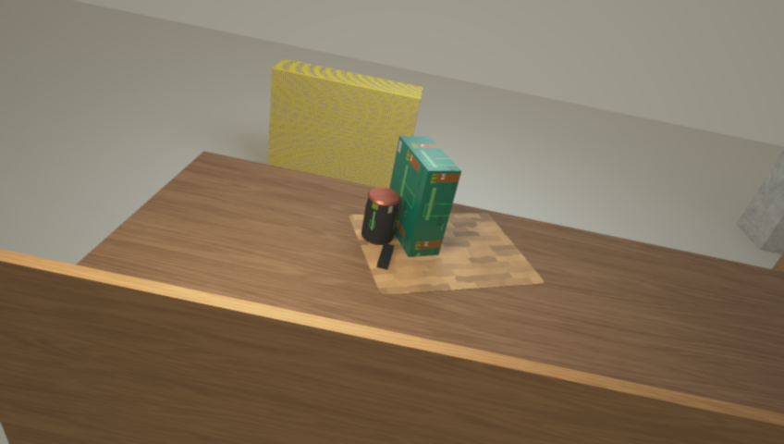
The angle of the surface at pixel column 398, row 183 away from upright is 0 deg.
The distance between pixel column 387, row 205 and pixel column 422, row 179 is 97 mm.
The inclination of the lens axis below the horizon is 32 deg.
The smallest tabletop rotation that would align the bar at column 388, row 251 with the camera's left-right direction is 80 deg.
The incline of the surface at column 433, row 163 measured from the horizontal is 0 deg.
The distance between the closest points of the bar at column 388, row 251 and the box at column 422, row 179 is 23 mm.
